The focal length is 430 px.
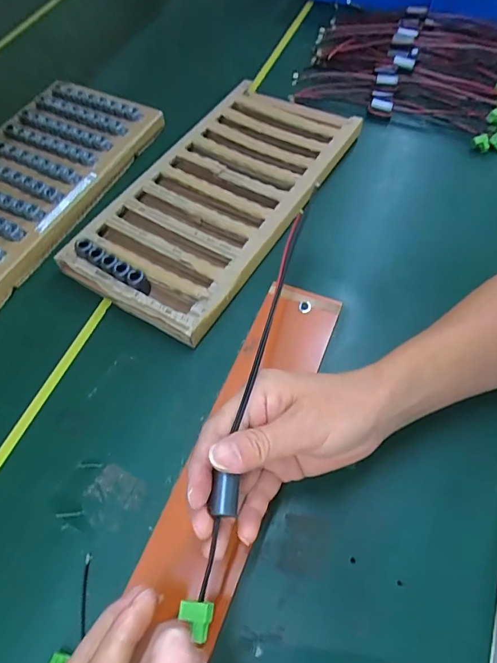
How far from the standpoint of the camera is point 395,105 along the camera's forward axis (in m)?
0.57

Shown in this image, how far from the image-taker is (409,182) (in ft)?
1.77

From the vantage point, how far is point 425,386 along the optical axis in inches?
11.82

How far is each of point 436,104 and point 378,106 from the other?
0.08m

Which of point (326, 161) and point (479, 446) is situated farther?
point (326, 161)

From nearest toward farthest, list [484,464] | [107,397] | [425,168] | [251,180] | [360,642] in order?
[360,642]
[484,464]
[107,397]
[251,180]
[425,168]

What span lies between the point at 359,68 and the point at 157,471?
0.57 meters

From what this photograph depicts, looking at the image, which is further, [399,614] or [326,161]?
[326,161]

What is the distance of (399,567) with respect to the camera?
1.041 ft

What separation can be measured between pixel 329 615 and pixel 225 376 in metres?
0.20

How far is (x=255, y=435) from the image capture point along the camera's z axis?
0.865 ft

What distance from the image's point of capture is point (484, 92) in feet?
1.85

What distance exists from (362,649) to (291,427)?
169 mm

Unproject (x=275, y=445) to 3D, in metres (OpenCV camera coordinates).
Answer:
(0.016, 0.069, 0.260)

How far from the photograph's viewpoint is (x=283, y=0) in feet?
2.73

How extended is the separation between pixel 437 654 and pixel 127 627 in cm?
21.4

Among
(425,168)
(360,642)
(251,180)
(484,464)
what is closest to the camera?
(360,642)

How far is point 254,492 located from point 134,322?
0.716ft

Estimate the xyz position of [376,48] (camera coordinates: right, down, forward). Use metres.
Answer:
(0.176, -0.390, 0.599)

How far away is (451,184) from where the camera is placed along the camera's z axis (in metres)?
0.54

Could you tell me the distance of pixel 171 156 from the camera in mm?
514

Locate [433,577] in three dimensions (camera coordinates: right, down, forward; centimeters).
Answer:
(13.3, 17.7, 31.3)

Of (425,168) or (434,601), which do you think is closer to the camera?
(434,601)
